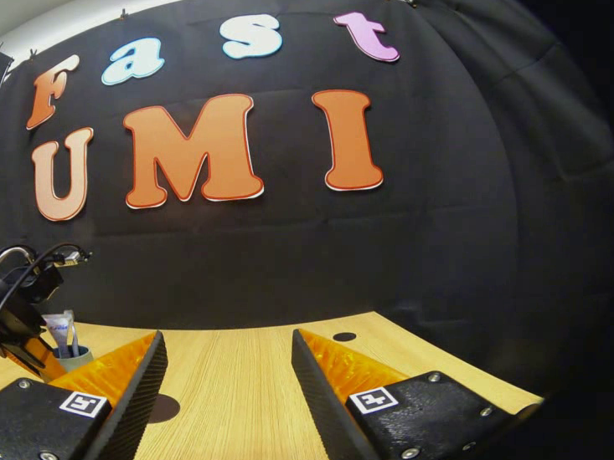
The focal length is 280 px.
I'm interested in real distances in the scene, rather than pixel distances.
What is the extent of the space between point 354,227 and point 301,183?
188 millimetres

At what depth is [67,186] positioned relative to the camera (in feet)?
1.875

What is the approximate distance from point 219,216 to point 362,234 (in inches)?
14.70

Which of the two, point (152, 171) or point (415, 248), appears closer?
point (152, 171)

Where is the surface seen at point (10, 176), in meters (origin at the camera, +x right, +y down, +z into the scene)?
(-1.081, -0.226, 0.515)

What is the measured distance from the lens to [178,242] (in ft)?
2.074

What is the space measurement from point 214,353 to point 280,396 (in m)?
0.238

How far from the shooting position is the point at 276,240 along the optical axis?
2.205 ft

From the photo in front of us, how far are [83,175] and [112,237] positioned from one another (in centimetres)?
24.9

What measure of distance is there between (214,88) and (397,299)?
855 mm

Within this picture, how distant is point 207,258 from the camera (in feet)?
2.129

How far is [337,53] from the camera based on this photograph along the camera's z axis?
0.668m

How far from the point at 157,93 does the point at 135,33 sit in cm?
41.1

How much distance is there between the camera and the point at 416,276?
0.736m

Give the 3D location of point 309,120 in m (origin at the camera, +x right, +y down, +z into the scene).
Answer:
(0.022, -0.323, 0.661)

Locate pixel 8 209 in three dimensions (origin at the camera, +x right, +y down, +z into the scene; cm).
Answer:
(-106.8, -7.3, 51.7)

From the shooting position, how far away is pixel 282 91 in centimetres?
64.9

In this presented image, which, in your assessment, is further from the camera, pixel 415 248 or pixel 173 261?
pixel 415 248

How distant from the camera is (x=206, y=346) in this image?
22.40 inches

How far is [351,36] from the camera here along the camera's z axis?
67.3cm
